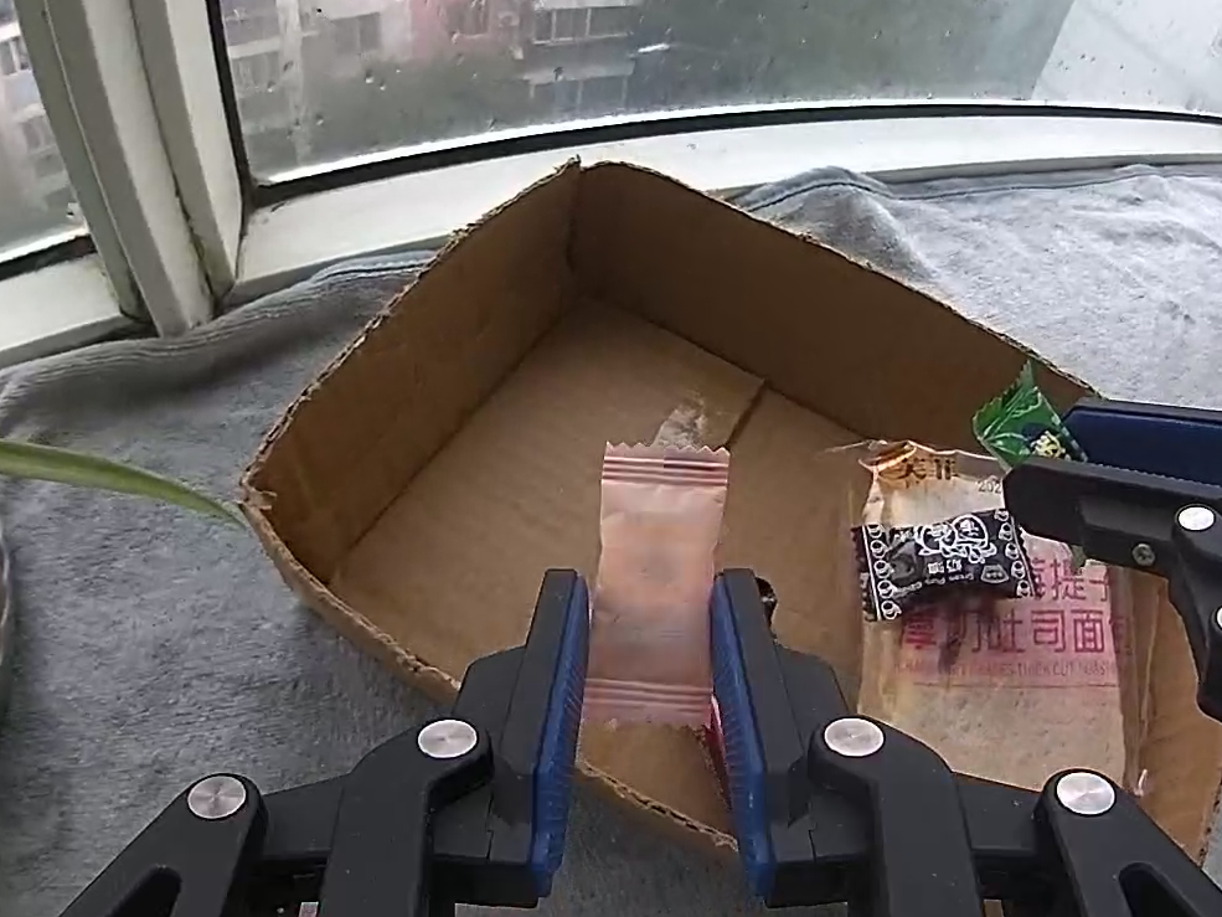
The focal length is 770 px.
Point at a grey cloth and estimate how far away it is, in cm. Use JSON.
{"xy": [170, 660], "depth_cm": 18.6}
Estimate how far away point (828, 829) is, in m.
0.067
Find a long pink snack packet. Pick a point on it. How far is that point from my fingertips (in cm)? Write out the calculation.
Where the fingertips would meet: at (647, 594), depth ≈ 13.1 cm
Long pink snack packet: at (660, 493), depth ≈ 13.4 cm
Forward = object depth − fingertip depth = 13.4 − 13.1 = 0.3 cm
Right of the fingertips ≈ 0.2 cm
Down from the fingertips ≈ -1.8 cm
Straight-line distance = √(forward² + right² + down²) = √(0.3² + 0.2² + (-1.8)²) = 1.8 cm
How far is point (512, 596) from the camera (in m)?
0.216
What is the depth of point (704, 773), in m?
0.192
